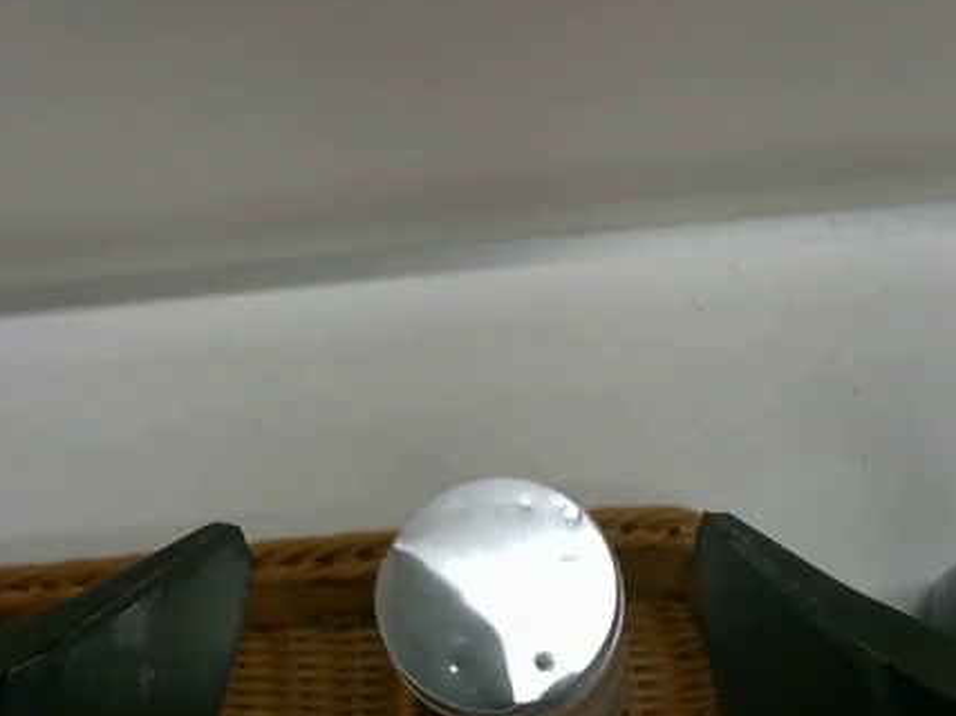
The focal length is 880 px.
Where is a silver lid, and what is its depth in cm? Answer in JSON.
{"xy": [498, 585], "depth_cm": 20.5}
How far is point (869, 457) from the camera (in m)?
0.376
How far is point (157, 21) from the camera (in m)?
0.349
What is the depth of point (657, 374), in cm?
40.8
